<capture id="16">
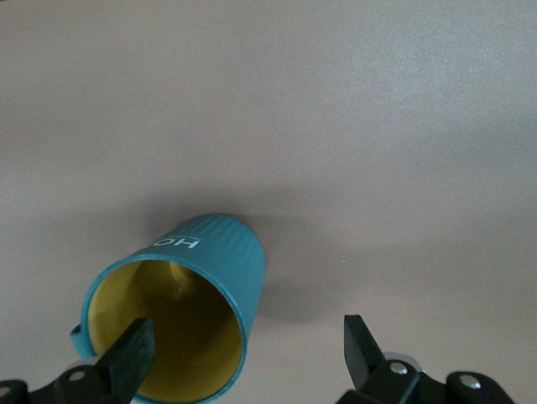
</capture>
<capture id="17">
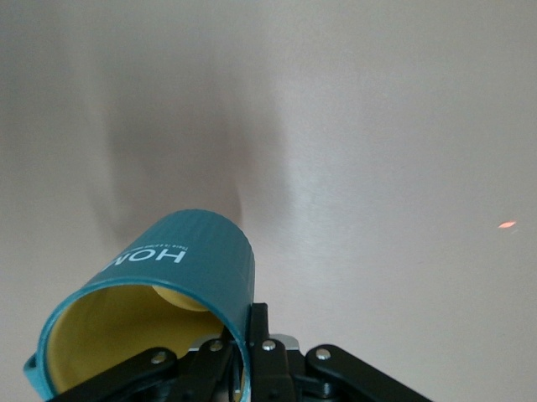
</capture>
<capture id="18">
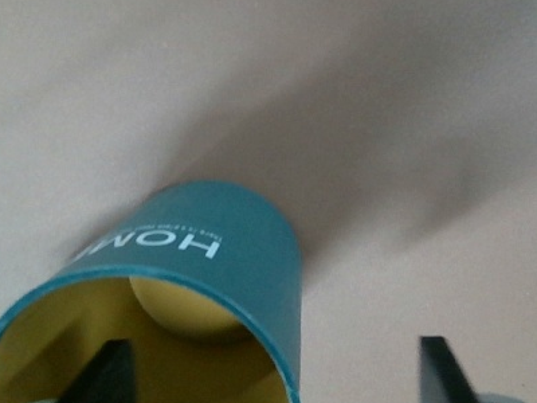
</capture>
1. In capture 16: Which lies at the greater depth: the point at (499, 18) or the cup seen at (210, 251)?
point at (499, 18)
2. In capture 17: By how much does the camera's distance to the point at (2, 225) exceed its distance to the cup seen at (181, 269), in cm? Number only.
12.5
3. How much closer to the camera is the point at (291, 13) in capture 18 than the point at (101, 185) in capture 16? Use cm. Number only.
4.2
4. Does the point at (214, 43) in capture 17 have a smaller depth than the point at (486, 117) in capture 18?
No
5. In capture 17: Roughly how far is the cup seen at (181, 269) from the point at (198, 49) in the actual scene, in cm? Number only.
17.3
